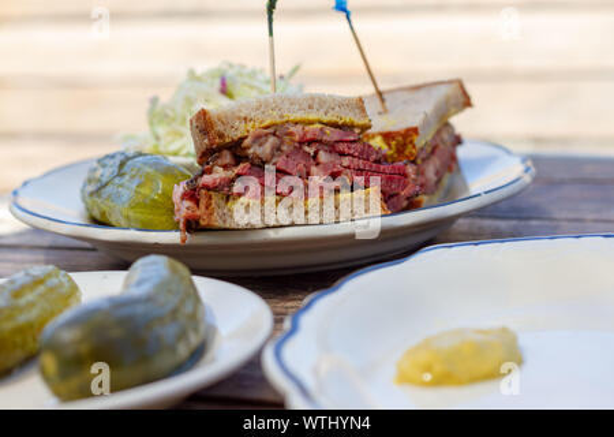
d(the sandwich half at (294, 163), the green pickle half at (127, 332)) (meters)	0.21
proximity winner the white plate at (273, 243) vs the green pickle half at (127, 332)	green pickle half
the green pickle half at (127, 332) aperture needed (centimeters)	4
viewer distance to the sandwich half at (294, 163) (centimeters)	59
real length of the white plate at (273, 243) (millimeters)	276
